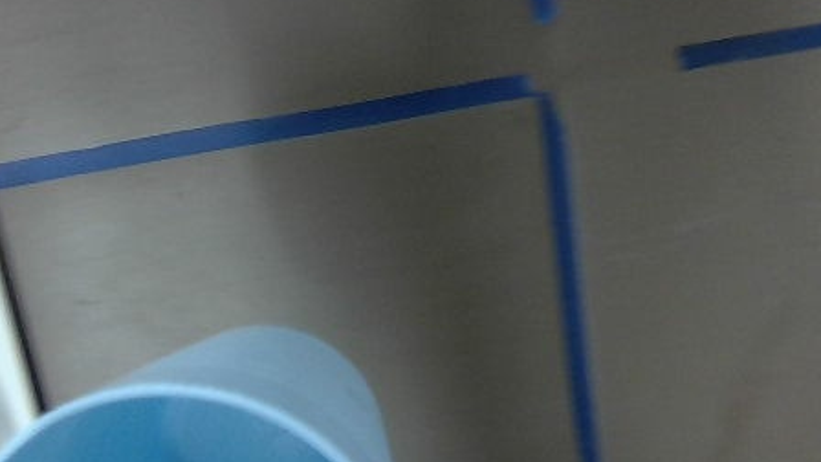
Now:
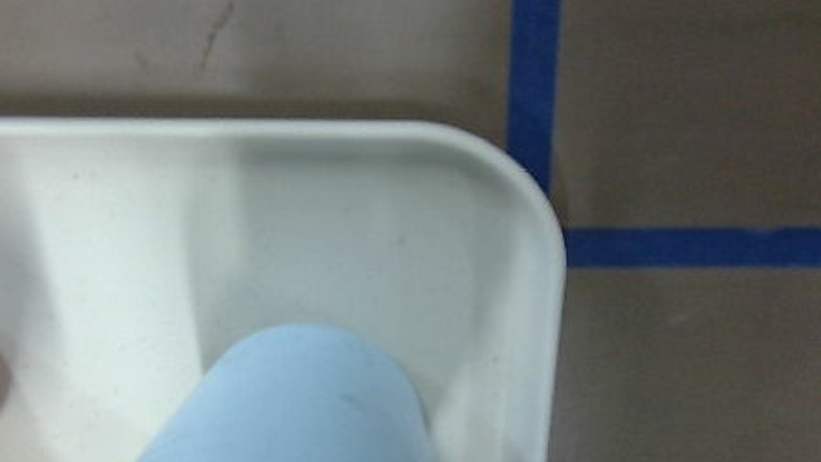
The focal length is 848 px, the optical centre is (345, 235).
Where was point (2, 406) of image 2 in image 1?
out of view
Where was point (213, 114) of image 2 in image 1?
out of view
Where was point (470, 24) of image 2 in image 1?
out of view
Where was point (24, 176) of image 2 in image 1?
out of view
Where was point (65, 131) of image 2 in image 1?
out of view
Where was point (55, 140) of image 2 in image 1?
out of view
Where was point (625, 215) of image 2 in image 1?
[18, 153]
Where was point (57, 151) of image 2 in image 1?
out of view
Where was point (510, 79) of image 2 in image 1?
out of view
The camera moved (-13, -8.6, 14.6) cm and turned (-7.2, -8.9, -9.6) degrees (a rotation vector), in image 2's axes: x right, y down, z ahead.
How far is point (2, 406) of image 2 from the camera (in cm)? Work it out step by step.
Match in image 1: out of view, so can't triangulate
Estimated depth ≈ 23.1 cm
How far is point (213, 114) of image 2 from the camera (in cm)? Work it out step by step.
Match in image 1: out of view, so can't triangulate
Estimated depth ≈ 19.5 cm
